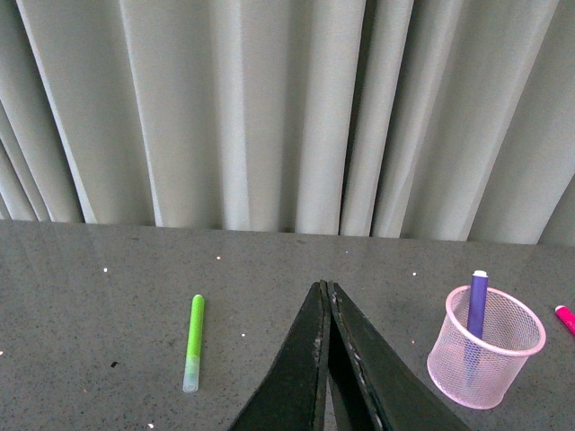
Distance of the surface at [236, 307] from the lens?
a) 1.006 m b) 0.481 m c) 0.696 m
b
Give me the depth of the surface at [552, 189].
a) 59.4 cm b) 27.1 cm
a
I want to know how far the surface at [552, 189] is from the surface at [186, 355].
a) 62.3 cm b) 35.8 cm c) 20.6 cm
a
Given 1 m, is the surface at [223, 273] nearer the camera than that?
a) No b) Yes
b
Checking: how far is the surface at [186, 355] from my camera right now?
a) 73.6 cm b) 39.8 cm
b
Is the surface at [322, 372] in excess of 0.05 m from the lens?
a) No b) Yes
b
